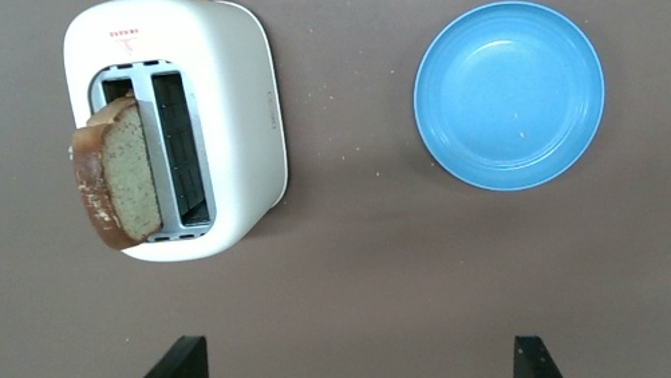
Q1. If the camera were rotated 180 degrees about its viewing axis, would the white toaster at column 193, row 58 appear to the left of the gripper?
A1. No

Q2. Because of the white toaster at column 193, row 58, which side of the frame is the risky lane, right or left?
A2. Left

